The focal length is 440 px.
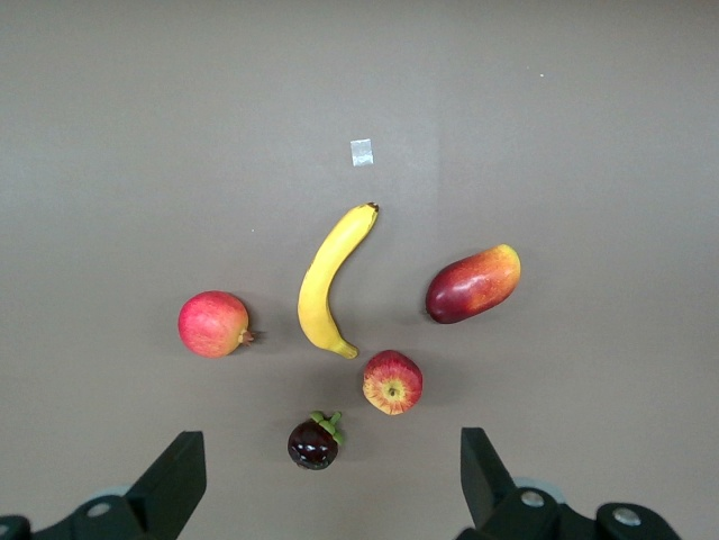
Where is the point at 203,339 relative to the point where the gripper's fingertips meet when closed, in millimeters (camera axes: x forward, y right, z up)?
(316, -166, -9)

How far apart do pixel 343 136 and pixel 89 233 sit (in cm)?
33.7

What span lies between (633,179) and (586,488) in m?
0.397

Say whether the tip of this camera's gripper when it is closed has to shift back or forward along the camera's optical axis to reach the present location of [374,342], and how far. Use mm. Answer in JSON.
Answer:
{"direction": "forward", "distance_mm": 383}

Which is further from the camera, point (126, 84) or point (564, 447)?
point (564, 447)

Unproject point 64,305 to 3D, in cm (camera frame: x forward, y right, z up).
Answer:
(55.0, -38.0, -3.9)

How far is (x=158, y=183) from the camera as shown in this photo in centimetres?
52.8

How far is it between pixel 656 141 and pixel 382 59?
33.7cm

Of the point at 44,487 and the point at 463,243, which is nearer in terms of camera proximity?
the point at 463,243

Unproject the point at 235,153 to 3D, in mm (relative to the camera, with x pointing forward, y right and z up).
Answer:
(522, -153, 146)

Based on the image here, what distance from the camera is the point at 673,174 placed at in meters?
0.514

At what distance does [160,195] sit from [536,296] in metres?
0.478

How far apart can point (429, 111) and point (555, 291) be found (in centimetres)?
26.6

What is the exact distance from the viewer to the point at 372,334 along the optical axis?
1.791 feet

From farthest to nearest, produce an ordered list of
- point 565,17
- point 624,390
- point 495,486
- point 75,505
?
point 75,505 > point 624,390 > point 565,17 > point 495,486

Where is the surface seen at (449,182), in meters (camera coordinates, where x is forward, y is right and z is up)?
(0.521, 0.104, 0.110)

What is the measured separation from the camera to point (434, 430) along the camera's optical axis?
559 millimetres

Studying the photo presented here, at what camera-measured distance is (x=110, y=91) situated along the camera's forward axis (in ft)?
1.694

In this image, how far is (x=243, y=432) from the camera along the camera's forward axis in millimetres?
565

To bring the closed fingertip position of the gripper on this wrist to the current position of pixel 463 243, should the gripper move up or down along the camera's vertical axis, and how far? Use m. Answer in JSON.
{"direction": "up", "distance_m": 0.100}

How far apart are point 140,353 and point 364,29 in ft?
1.584

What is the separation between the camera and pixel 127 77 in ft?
1.686

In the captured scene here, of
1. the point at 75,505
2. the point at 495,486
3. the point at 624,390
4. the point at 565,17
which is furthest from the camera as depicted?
the point at 75,505

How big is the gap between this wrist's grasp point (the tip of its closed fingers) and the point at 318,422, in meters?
0.389

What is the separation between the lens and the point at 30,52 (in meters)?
0.513

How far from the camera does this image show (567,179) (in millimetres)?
517
